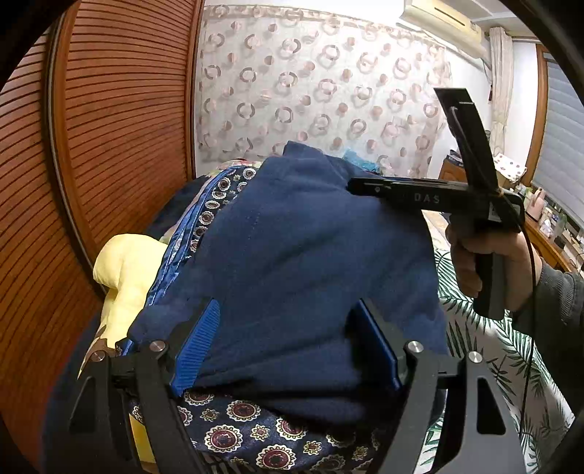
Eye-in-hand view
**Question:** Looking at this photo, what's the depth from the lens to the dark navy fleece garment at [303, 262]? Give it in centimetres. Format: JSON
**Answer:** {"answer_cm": 12.7}

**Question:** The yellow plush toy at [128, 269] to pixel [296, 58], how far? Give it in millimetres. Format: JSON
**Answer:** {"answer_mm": 1894}

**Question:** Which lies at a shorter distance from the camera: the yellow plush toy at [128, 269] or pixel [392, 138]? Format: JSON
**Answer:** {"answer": "yellow plush toy at [128, 269]"}

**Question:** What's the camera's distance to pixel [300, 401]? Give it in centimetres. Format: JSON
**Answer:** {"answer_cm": 8.5}

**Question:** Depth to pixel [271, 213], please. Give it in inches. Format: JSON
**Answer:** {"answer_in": 5.6}

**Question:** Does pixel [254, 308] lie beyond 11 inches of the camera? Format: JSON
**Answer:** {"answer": false}

